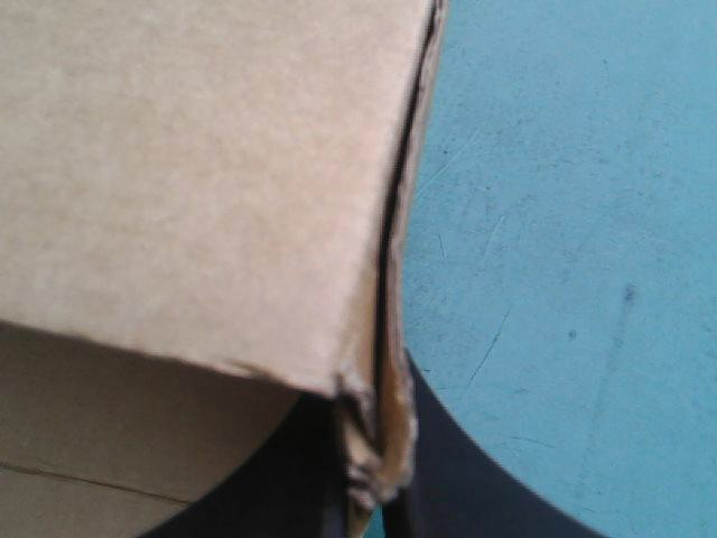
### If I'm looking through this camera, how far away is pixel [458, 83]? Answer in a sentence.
Along the camera's viewing axis, pixel [458, 83] is 32.7 centimeters out.

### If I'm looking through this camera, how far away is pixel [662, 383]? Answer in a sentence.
Along the camera's viewing axis, pixel [662, 383] is 26.2 centimeters out.

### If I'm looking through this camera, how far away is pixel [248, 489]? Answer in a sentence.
Along the camera's viewing axis, pixel [248, 489] is 7.0 centimeters out.

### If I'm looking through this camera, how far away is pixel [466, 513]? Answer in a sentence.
Along the camera's viewing axis, pixel [466, 513] is 6.4 centimeters out.

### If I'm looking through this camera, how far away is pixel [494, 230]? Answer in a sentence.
Along the camera's viewing axis, pixel [494, 230] is 29.0 centimeters out.

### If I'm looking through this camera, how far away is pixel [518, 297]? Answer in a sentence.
Along the camera's viewing axis, pixel [518, 297] is 27.7 centimeters out.

